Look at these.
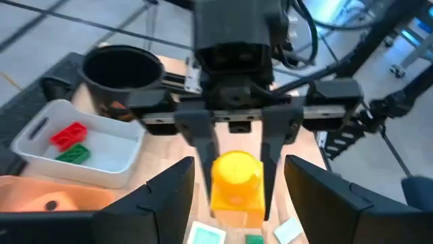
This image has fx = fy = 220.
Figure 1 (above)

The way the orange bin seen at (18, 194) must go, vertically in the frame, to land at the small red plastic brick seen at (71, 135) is up.
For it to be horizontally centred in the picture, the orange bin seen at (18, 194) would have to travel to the right.
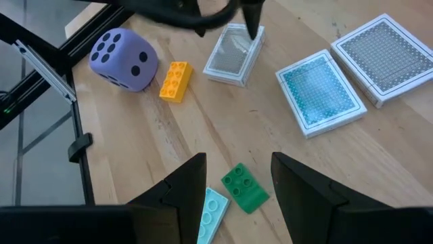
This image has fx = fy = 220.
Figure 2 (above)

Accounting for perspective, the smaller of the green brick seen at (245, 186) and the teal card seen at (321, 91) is the green brick.
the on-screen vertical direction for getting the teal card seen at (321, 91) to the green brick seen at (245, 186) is down
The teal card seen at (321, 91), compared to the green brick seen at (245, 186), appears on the right side in the image.
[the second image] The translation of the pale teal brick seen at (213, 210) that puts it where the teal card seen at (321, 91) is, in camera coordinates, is 5 in right, 5 in up and 0 in back.
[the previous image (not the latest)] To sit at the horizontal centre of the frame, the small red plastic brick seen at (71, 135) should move right.
